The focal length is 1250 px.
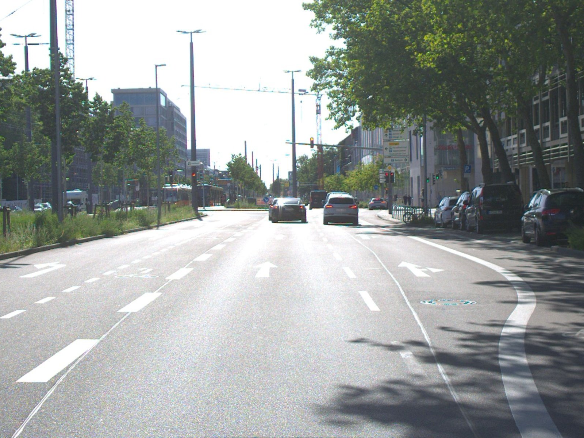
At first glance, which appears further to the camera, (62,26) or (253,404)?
(62,26)

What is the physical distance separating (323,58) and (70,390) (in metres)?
67.2

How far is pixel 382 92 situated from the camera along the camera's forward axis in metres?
60.4

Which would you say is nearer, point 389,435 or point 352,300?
point 389,435

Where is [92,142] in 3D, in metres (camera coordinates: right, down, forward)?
(-6.93, -2.62, 43.28)

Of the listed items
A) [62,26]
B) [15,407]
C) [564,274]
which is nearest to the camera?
[15,407]

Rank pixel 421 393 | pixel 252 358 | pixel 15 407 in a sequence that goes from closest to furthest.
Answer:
pixel 15 407 < pixel 421 393 < pixel 252 358

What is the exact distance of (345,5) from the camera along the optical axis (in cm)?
6451

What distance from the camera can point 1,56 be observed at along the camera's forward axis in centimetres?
3161

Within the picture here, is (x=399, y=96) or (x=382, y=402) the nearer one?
(x=382, y=402)

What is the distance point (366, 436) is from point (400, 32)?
47.2 m

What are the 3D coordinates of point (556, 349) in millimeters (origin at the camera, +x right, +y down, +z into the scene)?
(2594, 1277, 12332)

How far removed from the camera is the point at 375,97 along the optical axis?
64.4 m

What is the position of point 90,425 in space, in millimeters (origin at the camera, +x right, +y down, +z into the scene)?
(-1339, 1361, 8290)

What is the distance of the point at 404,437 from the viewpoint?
25.7ft

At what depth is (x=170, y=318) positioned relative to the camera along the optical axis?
49.5 feet

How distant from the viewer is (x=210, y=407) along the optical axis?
9.08m

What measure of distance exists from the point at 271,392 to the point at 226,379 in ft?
2.34

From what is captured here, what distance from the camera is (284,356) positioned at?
11686 mm

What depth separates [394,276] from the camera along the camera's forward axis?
22256 millimetres

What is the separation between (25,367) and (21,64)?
873 inches

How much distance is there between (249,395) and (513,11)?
22.6 meters

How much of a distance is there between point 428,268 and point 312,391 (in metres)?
14.8
